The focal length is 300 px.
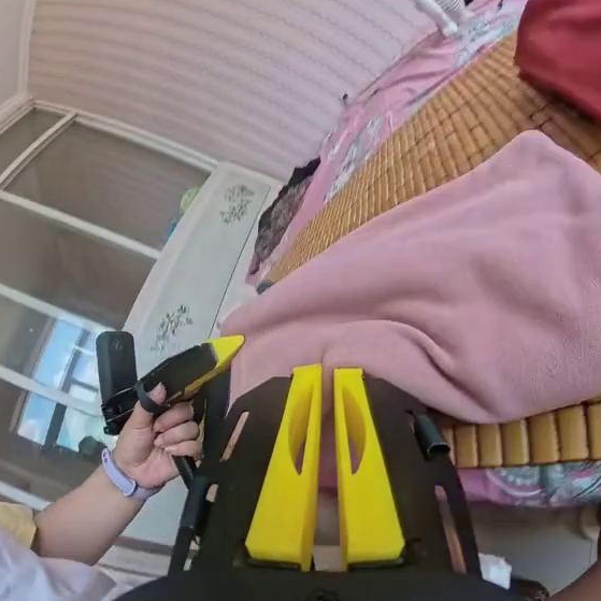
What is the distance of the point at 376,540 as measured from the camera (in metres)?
0.049

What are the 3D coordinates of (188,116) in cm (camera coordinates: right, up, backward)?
(-77.2, 129.8, -186.2)

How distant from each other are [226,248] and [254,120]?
2.960 feet

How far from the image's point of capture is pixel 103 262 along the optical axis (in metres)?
1.626

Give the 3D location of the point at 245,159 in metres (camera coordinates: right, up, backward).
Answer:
(-0.405, 1.042, -2.123)

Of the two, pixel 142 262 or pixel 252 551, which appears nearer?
pixel 252 551

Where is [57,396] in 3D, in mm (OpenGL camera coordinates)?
(-1233, -402, -1182)

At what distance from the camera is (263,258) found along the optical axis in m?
1.522

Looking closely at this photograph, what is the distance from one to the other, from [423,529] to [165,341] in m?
1.514

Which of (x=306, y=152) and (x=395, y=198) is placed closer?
(x=395, y=198)

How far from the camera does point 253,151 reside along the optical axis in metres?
2.059

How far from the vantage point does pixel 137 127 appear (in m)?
1.929

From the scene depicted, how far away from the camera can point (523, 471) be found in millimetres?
161

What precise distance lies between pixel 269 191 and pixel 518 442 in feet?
7.085

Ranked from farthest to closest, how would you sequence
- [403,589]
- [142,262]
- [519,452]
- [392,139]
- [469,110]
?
1. [142,262]
2. [392,139]
3. [469,110]
4. [519,452]
5. [403,589]

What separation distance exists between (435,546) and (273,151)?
2.281 meters

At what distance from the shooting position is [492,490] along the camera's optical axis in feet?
0.596

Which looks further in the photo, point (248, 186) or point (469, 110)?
point (248, 186)

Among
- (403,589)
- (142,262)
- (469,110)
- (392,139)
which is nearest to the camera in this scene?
(403,589)

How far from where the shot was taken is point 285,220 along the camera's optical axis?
1403 mm

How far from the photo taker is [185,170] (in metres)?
2.127

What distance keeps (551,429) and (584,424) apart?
2.5 centimetres

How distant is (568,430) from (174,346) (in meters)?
1.499
